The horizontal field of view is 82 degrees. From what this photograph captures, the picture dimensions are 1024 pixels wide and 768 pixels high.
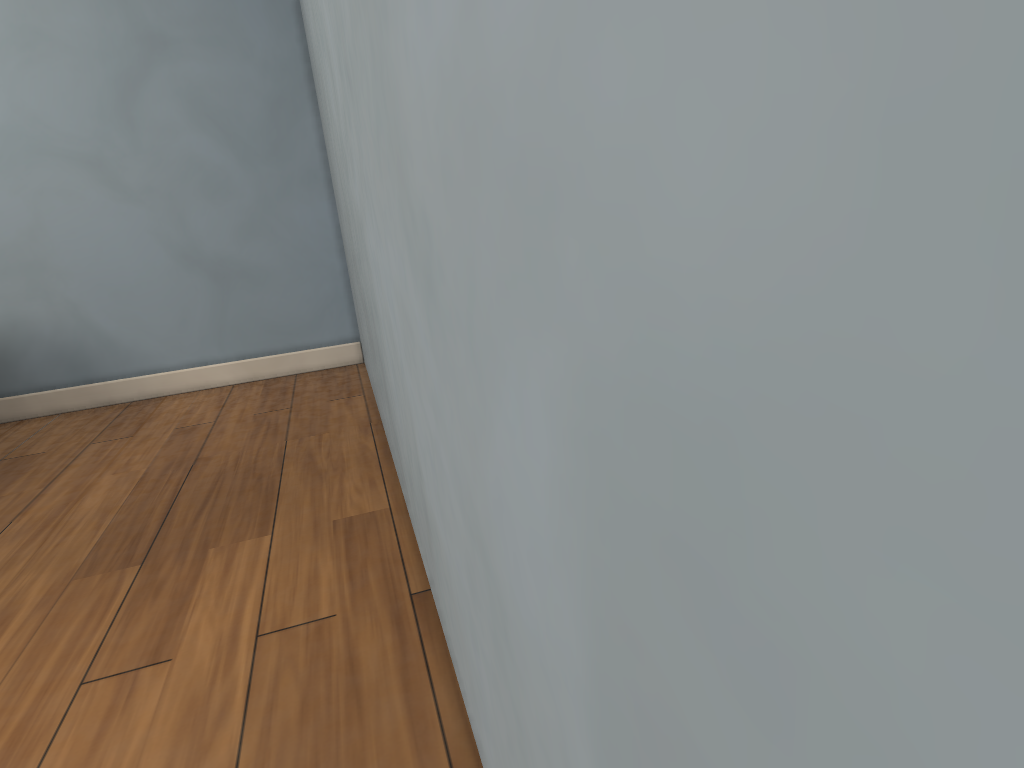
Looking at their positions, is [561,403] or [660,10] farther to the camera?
[561,403]

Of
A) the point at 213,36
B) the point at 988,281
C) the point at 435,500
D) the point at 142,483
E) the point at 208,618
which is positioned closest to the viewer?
the point at 988,281

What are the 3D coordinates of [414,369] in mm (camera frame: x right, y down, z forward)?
(-116, -17, 705)

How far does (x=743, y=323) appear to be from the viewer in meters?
0.11

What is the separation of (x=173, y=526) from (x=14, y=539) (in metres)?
0.42

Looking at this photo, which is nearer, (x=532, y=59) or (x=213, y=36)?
(x=532, y=59)

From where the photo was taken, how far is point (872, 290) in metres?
0.08

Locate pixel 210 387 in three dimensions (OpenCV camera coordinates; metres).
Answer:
(-1.378, 0.016, 2.698)

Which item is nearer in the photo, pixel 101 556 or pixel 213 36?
pixel 101 556

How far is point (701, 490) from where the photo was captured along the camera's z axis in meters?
0.14

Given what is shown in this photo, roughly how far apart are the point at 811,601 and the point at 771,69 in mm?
92

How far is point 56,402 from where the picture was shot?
2.53 meters

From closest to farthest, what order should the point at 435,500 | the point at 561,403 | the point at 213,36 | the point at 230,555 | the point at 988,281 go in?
1. the point at 988,281
2. the point at 561,403
3. the point at 435,500
4. the point at 230,555
5. the point at 213,36

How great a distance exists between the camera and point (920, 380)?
8.0 centimetres

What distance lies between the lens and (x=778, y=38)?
0.09 m

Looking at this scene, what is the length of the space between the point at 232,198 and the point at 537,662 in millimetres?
2706

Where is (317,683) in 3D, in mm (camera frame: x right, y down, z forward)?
(-312, 480, 946)

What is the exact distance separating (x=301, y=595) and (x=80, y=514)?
87.8cm

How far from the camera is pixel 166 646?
3.494 ft

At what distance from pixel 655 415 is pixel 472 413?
0.830 feet

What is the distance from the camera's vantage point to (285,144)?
2560 mm

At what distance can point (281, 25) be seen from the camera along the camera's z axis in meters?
2.44

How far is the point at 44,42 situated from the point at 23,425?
150.1cm
